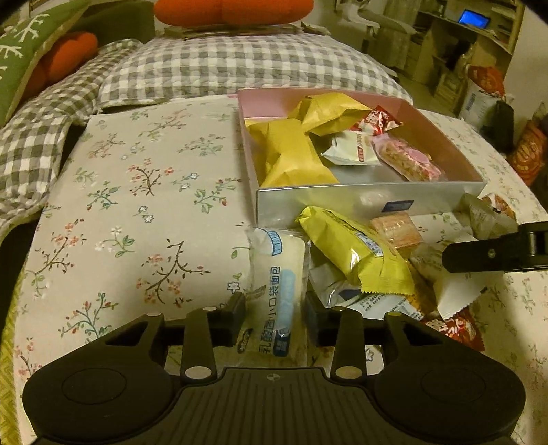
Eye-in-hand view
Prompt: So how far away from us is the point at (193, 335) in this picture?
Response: Somewhere near 7.6 cm.

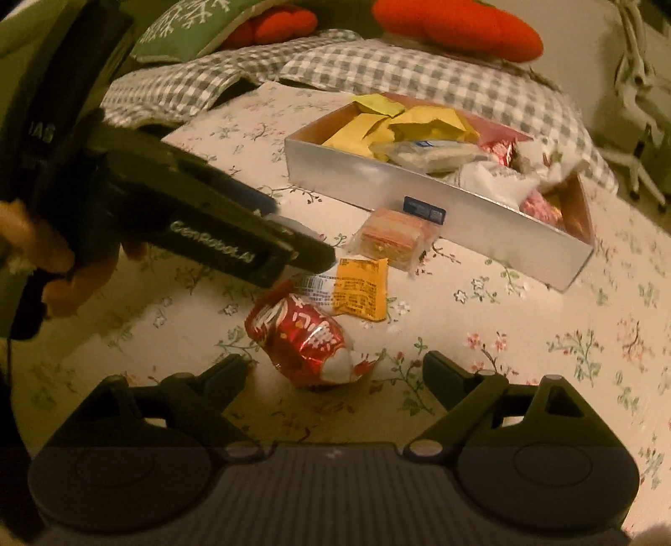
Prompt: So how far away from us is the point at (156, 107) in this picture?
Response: Somewhere near 35.3 cm.

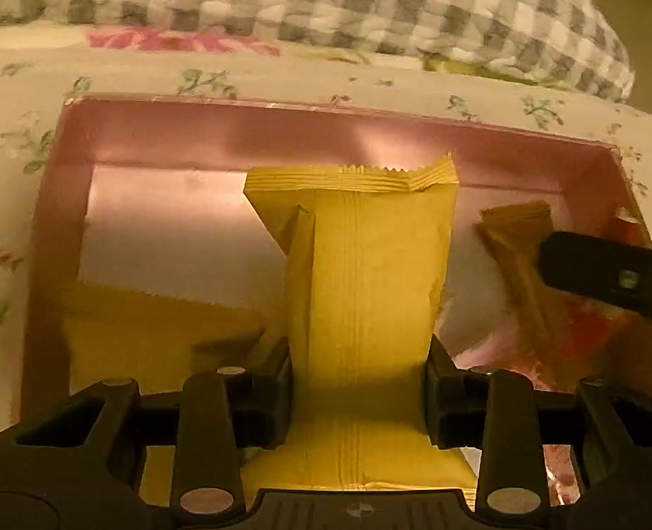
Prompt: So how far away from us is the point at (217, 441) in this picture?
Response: Somewhere near 7.8 cm.

